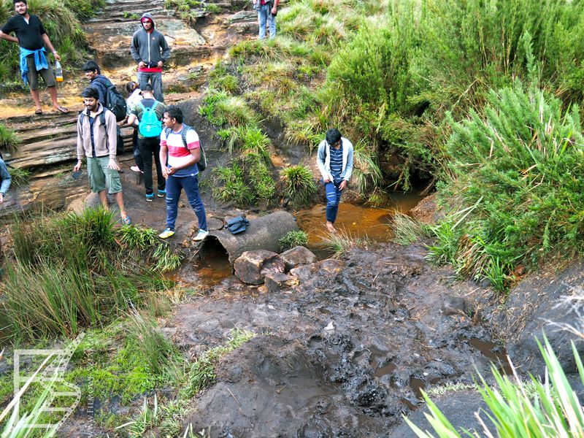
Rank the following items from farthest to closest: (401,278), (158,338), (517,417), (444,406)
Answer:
(401,278), (158,338), (444,406), (517,417)

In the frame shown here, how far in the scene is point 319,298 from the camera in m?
6.19

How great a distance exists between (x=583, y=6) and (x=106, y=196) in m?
7.43

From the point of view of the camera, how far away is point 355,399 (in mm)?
4309

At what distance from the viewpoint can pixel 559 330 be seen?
4094 mm

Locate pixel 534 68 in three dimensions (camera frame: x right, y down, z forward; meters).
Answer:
(2.98, -1.85, 6.02)

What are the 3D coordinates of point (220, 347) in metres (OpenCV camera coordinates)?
(-0.71, 1.27, 4.88)

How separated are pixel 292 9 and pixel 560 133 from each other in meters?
10.5

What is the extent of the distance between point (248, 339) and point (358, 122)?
19.3 ft

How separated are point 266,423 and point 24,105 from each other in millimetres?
8900

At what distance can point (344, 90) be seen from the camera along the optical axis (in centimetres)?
1002

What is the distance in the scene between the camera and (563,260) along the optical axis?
16.1 feet

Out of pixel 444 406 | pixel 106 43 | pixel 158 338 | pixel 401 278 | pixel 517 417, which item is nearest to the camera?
pixel 517 417

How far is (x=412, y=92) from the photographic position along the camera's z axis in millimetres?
9219

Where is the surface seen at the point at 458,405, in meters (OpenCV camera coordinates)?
(1.22, 1.37, 3.60)

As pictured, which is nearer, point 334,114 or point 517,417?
point 517,417

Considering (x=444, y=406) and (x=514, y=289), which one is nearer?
(x=444, y=406)

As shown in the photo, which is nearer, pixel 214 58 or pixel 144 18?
pixel 144 18

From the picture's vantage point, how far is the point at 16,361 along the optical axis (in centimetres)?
515

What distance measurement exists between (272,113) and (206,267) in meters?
4.58

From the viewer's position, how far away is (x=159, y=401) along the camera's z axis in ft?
14.5

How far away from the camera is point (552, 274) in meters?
4.92

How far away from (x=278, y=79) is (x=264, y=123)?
129cm
